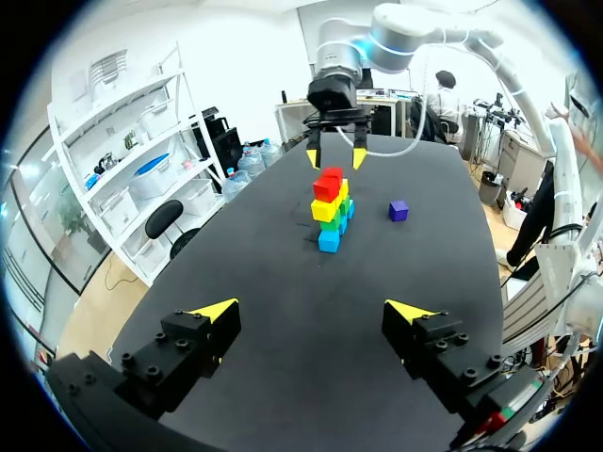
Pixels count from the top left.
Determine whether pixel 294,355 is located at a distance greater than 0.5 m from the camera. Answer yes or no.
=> No
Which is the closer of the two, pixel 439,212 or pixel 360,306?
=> It looks like pixel 360,306 is nearer.
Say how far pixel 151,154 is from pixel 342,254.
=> I get 2.006 m.
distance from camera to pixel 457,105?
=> Approximately 1.269 m.
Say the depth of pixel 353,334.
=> Maybe 0.242 m.
